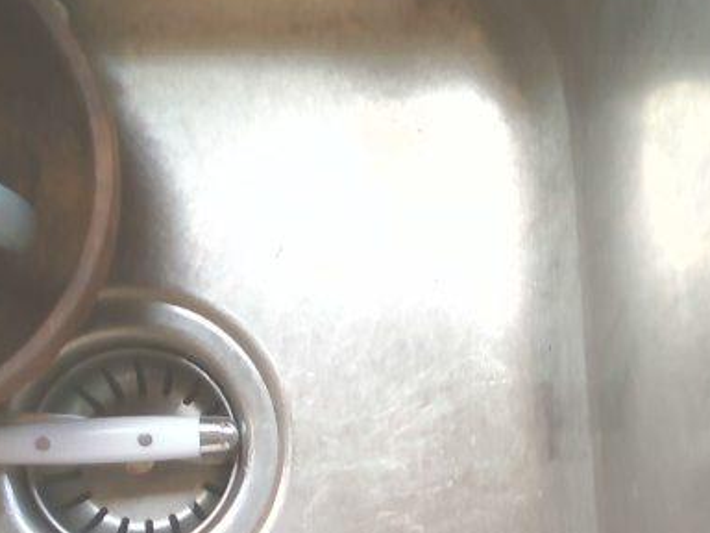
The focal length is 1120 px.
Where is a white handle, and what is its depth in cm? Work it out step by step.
Position in the image: (163, 437)
Endpoints: (92, 419), (93, 463)
Size in the image = √((93 - 92)² + (463 - 419)²) = 44 px
True size ≈ 1.6 cm
Distance from the camera = focal length · true size / size in the image = 1120 · 1.6 / 44 = 40.7 cm
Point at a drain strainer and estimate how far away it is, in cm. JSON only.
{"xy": [113, 509], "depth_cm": 40.8}
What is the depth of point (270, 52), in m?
0.41
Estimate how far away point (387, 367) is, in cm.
39.9
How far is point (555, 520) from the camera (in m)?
0.40
